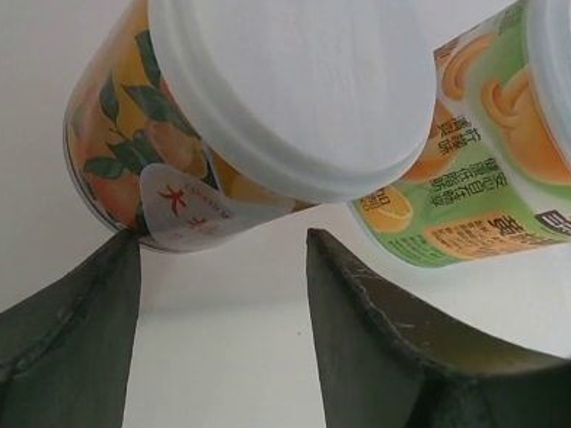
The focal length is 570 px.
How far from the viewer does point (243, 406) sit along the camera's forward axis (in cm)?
16.2

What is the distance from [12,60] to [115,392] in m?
0.091

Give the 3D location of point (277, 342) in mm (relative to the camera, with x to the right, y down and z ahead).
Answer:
(-3, 38, 173)

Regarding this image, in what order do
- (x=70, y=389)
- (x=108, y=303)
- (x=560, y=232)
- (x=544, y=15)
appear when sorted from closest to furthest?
(x=70, y=389), (x=108, y=303), (x=544, y=15), (x=560, y=232)

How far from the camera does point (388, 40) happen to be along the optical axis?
0.112 meters

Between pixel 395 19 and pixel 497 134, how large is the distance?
0.055m

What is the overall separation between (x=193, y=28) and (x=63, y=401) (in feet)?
0.196

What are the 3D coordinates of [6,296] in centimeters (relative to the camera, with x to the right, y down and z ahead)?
(-6.7, 2.0, 13.2)

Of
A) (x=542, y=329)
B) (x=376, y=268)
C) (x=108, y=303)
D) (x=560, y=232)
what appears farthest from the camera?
(x=542, y=329)

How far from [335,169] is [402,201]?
93 mm

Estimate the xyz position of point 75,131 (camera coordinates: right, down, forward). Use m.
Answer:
(-0.053, -0.021, 0.138)

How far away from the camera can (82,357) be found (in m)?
0.090

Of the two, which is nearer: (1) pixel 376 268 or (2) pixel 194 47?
(2) pixel 194 47

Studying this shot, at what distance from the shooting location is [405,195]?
7.23 inches

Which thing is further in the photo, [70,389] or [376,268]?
[376,268]

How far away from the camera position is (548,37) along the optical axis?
0.140 m

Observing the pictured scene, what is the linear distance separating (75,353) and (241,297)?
0.086 metres

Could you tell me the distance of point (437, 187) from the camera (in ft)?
0.572

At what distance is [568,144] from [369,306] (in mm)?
77

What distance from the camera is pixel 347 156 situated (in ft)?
0.324

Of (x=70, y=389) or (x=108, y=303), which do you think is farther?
(x=108, y=303)

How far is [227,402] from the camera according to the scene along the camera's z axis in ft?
0.524

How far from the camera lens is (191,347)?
0.157 m
